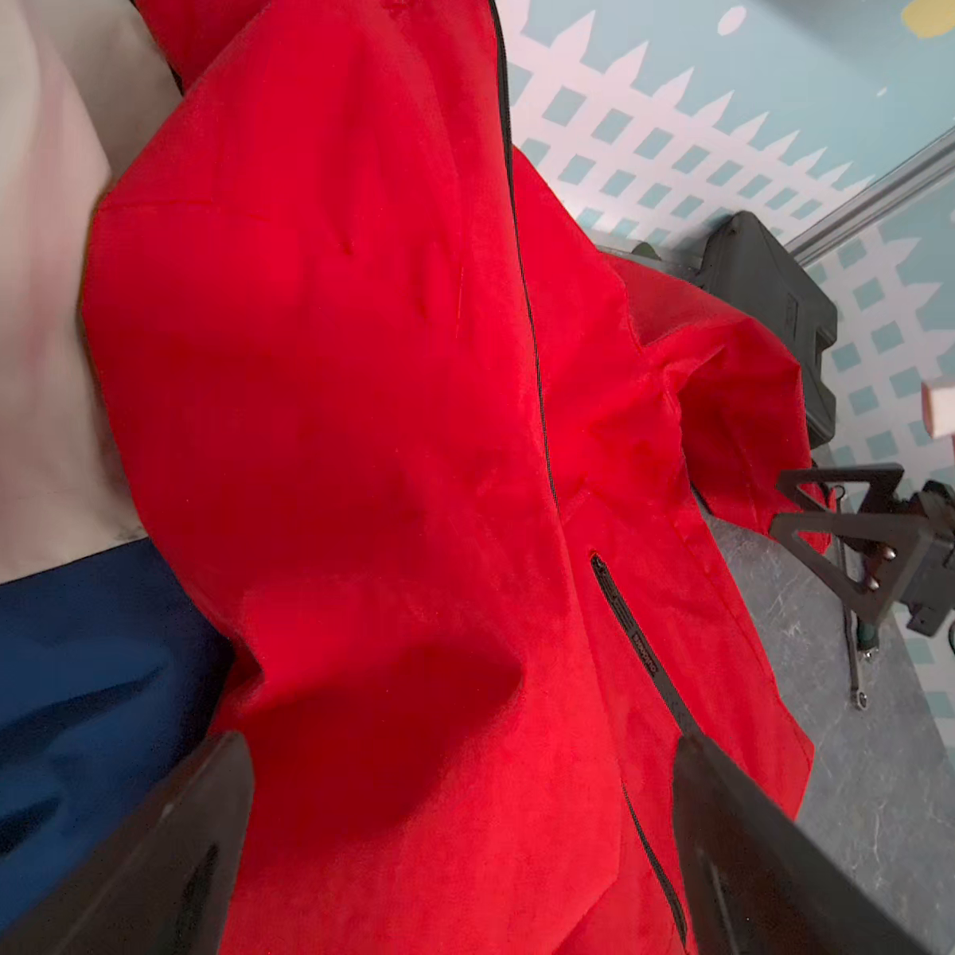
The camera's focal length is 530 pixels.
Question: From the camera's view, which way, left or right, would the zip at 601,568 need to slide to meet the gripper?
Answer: left

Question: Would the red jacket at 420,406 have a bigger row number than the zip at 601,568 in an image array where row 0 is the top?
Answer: no

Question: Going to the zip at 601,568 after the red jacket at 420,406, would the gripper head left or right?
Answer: right

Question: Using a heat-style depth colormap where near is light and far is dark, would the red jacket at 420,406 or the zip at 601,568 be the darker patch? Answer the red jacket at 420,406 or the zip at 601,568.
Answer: the zip

